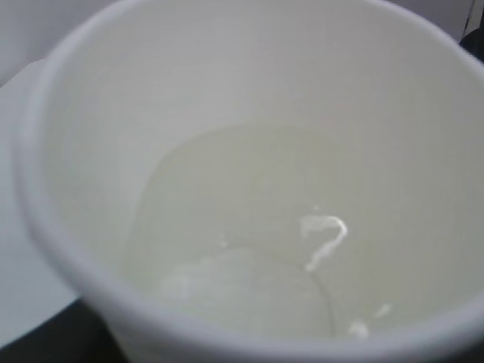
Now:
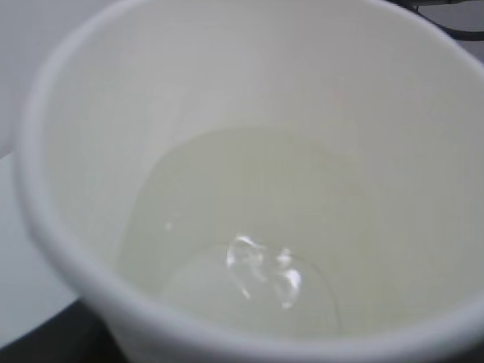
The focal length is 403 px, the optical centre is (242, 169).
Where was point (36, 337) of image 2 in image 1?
on the gripper
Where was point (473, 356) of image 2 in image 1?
on the gripper
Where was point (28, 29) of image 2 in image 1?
out of view
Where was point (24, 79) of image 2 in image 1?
out of view
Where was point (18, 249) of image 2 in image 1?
out of view
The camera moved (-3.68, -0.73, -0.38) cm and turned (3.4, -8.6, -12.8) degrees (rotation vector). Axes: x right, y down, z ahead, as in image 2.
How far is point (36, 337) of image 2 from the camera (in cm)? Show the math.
In image 1: it moves with the camera, so can't triangulate
Estimated depth ~ 7.4 cm
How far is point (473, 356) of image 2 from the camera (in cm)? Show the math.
In image 1: it moves with the camera, so can't triangulate
Estimated depth ~ 6.6 cm
